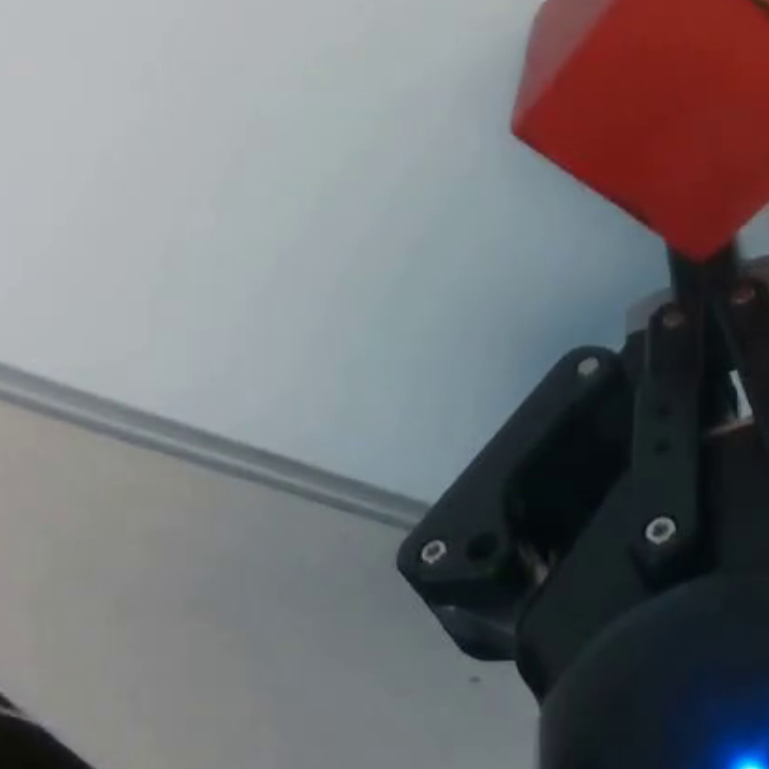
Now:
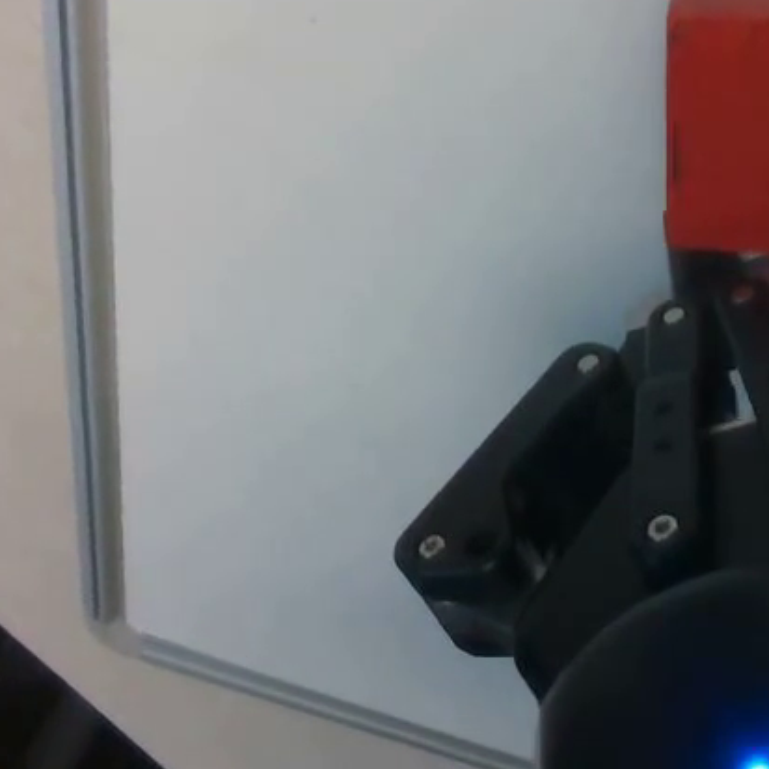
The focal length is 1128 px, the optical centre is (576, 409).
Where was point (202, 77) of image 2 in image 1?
out of view
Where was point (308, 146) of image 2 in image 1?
out of view
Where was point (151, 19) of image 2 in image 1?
out of view
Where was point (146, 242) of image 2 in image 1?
out of view
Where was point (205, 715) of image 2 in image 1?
out of view
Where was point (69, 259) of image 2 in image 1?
out of view
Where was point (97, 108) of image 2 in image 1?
out of view
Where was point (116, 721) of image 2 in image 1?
out of view
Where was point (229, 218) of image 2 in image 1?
out of view
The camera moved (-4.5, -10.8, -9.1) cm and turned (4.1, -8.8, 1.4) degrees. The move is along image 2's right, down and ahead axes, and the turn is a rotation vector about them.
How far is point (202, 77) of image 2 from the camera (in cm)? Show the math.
Same point in image 1: out of view, so can't triangulate
Depth by eye: about 29.2 cm
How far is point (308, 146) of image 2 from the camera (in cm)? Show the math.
Same point in image 1: out of view, so can't triangulate
Depth by eye: about 30.0 cm
